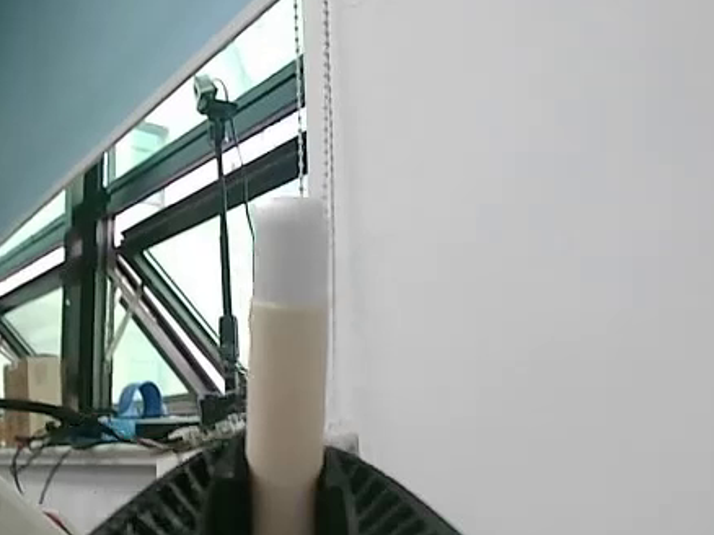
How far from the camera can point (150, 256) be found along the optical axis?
181.5 cm

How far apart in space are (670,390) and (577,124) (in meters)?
0.21

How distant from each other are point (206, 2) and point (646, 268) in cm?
85.4

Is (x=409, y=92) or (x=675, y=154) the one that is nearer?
(x=675, y=154)

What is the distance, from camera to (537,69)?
2.013 ft

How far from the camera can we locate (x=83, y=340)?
188.9 cm

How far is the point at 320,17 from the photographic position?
2.811ft

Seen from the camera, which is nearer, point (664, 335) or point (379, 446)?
point (664, 335)

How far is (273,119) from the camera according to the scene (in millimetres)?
1373

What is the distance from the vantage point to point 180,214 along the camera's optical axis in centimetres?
170.6

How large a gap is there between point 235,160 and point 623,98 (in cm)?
100.9

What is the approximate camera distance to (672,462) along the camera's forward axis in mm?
489

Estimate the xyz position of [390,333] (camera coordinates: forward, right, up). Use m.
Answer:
(0.716, 0.033, -0.065)

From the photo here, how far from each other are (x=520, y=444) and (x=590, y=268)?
149 mm

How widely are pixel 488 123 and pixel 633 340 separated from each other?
0.755 feet

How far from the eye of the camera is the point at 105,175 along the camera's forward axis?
1999mm

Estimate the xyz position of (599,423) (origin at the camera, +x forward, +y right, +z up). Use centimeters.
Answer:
(53.4, 17.5, -11.3)

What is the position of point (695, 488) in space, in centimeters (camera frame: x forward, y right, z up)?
(47.5, 21.7, -14.2)

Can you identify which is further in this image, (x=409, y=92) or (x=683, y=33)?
(x=409, y=92)

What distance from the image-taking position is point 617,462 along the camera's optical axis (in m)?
0.52

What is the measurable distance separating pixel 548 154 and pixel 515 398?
0.20 metres
